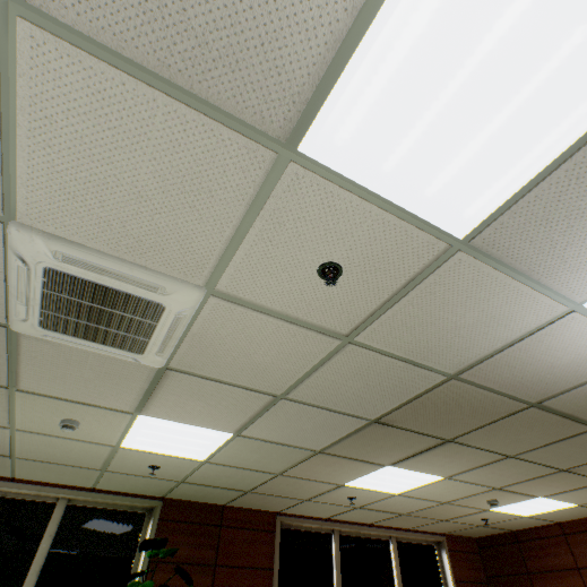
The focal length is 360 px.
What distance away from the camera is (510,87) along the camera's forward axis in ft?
4.12

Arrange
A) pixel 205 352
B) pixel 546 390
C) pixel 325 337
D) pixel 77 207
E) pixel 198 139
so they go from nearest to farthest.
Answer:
pixel 198 139, pixel 77 207, pixel 325 337, pixel 205 352, pixel 546 390

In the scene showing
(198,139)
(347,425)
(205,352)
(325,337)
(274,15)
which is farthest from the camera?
(347,425)

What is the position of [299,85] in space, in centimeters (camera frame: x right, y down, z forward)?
(2, -75, 128)

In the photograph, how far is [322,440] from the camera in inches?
154

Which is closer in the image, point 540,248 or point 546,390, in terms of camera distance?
point 540,248

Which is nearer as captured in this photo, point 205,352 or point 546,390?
point 205,352

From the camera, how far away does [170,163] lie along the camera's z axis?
153 centimetres

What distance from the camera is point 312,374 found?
2.86m

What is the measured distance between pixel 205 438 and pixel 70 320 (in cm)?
216

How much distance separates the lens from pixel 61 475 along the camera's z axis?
5019mm

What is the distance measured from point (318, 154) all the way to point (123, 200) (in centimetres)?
92

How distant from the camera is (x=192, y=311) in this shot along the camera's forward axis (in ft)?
7.35

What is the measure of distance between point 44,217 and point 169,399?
196 centimetres

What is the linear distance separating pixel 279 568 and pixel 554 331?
6.10m

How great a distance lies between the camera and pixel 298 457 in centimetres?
434

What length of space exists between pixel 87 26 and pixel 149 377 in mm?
2386

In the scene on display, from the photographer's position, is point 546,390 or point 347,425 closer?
point 546,390

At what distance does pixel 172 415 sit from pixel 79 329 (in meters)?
1.47

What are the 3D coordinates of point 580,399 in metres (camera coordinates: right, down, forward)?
(2.49, 0.92, 3.09)

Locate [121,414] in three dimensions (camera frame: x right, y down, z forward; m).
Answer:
(-1.60, 1.13, 3.49)

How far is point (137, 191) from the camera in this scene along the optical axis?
1.64 metres

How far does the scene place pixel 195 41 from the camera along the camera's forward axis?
3.90ft
